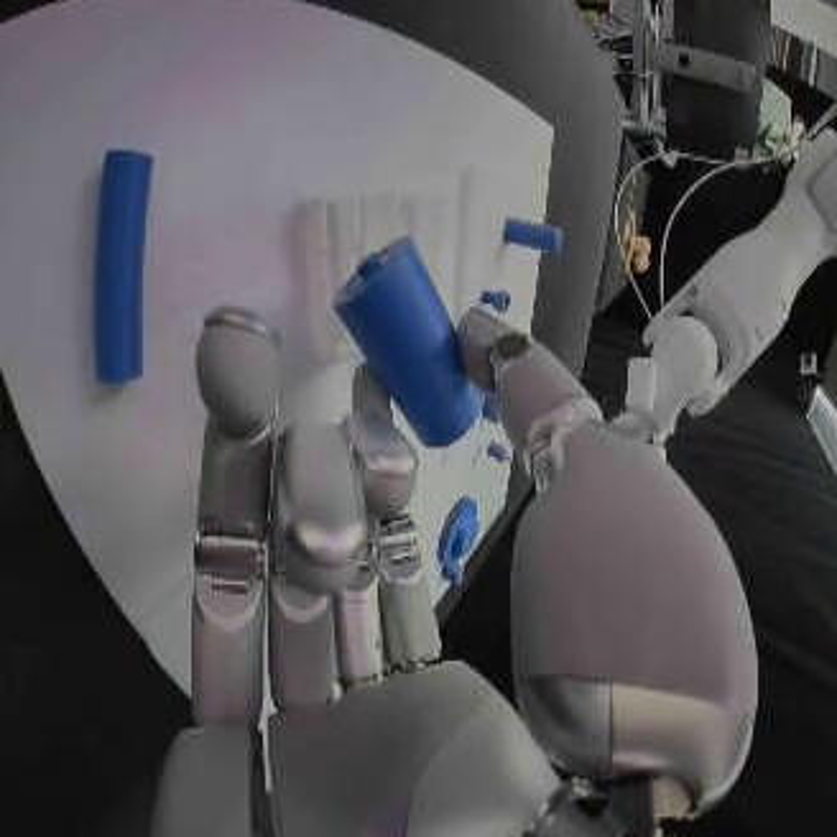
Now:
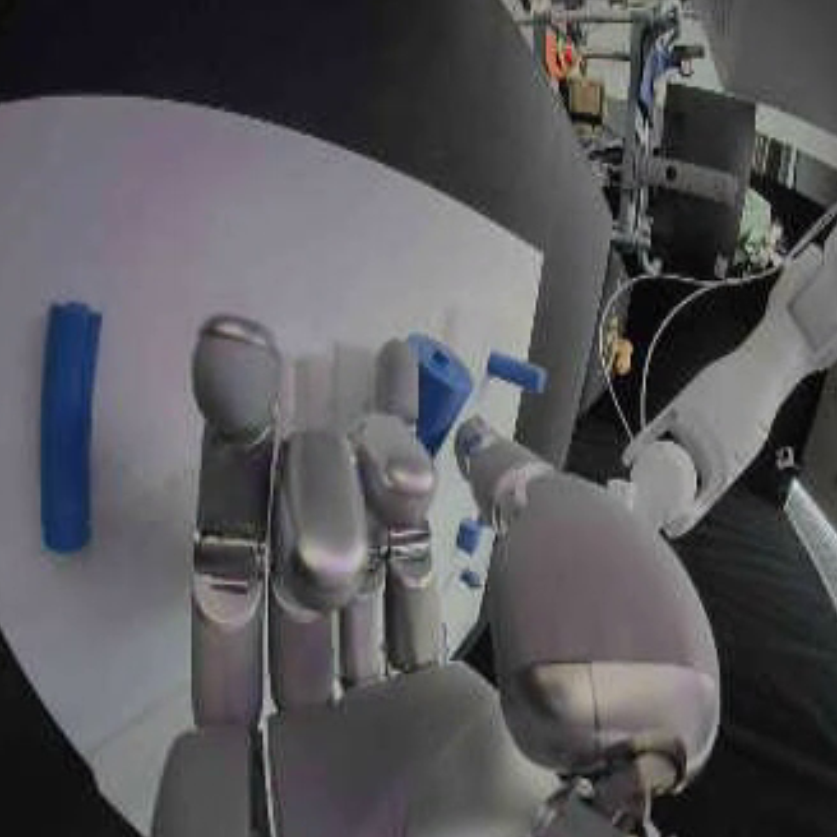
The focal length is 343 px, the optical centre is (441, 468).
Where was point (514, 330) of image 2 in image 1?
[530, 196]
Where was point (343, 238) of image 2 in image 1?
[363, 101]
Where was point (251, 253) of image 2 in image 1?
[281, 114]
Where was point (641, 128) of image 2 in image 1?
[651, 15]
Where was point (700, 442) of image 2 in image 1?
[721, 319]
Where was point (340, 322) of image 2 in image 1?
[366, 178]
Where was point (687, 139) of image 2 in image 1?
[700, 28]
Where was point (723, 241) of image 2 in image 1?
[742, 134]
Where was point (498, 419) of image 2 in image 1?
[519, 290]
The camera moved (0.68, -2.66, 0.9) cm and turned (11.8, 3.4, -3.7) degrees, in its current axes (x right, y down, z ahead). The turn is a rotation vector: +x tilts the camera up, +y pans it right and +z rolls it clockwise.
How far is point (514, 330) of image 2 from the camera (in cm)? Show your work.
Same point in image 1: (530, 196)
Lens distortion: too large to triangulate
Estimated depth ≈ 28.0 cm
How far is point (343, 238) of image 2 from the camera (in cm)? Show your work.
Same point in image 1: (363, 101)
Lens distortion: too large to triangulate
Estimated depth ≈ 12.2 cm
